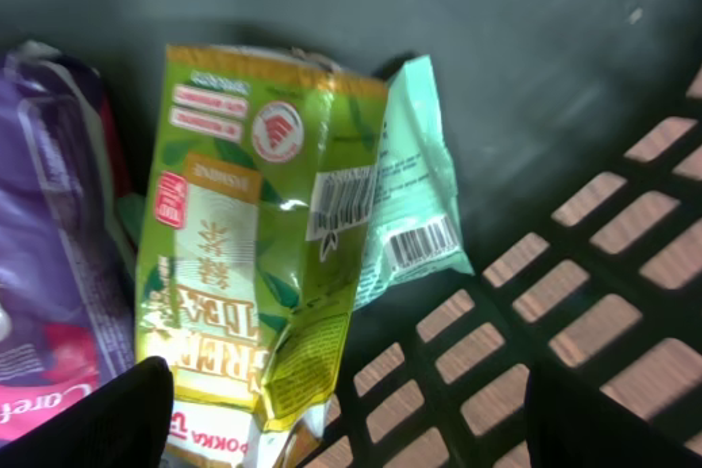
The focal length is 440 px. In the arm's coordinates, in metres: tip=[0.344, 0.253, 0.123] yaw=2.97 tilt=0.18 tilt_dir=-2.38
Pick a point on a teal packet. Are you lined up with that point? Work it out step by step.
Teal packet: at (413, 238)
Going straight down, the gripper lands at: (323, 297)
Offset right in the picture ≈ 0.037 m
Offset up in the picture ≈ 0.005 m
Picture right, in the arm's axes = (cos(yaw), sin(yaw)) = (cos(2.97), sin(2.97)) = (-0.985, 0.171)
Picture up, in the arm's axes = (-sin(yaw), cos(yaw)) = (-0.171, -0.985)
Move = offset right × picture right + offset up × picture up = 0.037 × (-0.985, 0.171) + 0.005 × (-0.171, -0.985) = (-0.037, 0.001) m
New position = tip + move = (0.344, 0.253) + (-0.037, 0.001) = (0.307, 0.254) m
Length of the move = √((-0.037)² + 0.001²) = 0.037 m
Lined up (within 0.02 m)? 0.037 ≥ 0.02, so no
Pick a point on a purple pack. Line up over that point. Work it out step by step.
Purple pack: at (19, 249)
Going straight down, the gripper lands at: (323, 297)
Offset right in the picture ≈ -0.088 m
Offset up in the picture ≈ 0.015 m
Picture right, in the arm's axes = (cos(yaw), sin(yaw)) = (cos(2.97), sin(2.97)) = (-0.985, 0.171)
Picture up, in the arm's axes = (-sin(yaw), cos(yaw)) = (-0.171, -0.985)
Move = offset right × picture right + offset up × picture up = -0.088 × (-0.985, 0.171) + 0.015 × (-0.171, -0.985) = (0.084, -0.030) m
New position = tip + move = (0.344, 0.253) + (0.084, -0.030) = (0.428, 0.223) m
Length of the move = √(0.084² + (-0.030)²) = 0.089 m
Lined up to begin with (within 0.02 m)? 0.089 ≥ 0.02, so no
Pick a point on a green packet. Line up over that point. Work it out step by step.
Green packet: at (260, 206)
Going straight down, the gripper lands at: (323, 297)
Offset right in the picture ≈ -0.017 m
Offset up in the picture ≈ 0.029 m
Picture right, in the arm's axes = (cos(yaw), sin(yaw)) = (cos(2.97), sin(2.97)) = (-0.985, 0.171)
Picture up, in the arm's axes = (-sin(yaw), cos(yaw)) = (-0.171, -0.985)
Move = offset right × picture right + offset up × picture up = -0.017 × (-0.985, 0.171) + 0.029 × (-0.171, -0.985) = (0.012, -0.031) m
New position = tip + move = (0.344, 0.253) + (0.012, -0.031) = (0.356, 0.222) m
Length of the move = √(0.012² + (-0.031)²) = 0.033 m
Lined up to begin with (within 0.02 m)? 0.033 ≥ 0.02, so no
